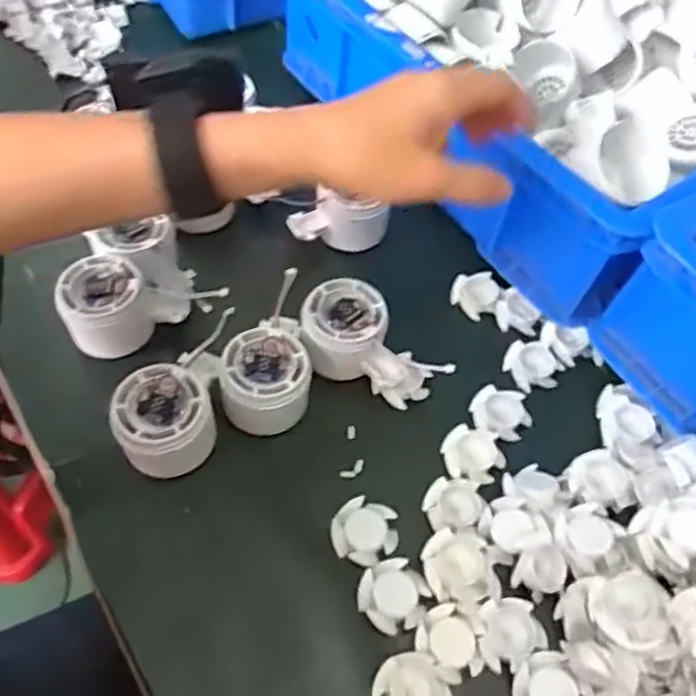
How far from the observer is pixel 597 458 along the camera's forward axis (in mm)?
446

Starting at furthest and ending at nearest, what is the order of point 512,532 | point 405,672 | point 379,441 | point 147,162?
point 379,441
point 512,532
point 405,672
point 147,162

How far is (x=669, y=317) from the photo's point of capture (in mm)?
438

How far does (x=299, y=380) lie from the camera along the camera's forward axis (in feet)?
1.395

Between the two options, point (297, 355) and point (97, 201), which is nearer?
point (97, 201)

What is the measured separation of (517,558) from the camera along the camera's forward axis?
1.339ft

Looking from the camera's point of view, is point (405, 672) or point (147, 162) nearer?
point (147, 162)

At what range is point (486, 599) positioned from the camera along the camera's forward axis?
39.8 cm

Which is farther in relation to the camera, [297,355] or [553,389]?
[553,389]

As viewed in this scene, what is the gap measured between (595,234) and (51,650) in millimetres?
518

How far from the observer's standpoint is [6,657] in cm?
53.3

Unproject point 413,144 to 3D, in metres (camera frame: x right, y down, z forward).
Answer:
(0.032, -0.098, 0.322)

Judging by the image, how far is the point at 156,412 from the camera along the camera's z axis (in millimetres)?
404

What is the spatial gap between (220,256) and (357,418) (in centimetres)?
20.2

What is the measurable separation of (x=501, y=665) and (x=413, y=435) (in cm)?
15.2

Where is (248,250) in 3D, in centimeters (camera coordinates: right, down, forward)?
(-8.5, -8.3, 57.4)

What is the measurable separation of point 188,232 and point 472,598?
0.350 metres

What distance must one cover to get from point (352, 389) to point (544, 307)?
166mm

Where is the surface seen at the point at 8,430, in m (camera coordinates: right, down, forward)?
(-0.474, 0.115, 0.931)

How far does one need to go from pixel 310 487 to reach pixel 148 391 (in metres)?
0.122

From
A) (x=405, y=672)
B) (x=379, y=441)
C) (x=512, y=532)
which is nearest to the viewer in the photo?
(x=405, y=672)

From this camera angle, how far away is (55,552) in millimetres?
1051

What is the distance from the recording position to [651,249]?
1.388ft
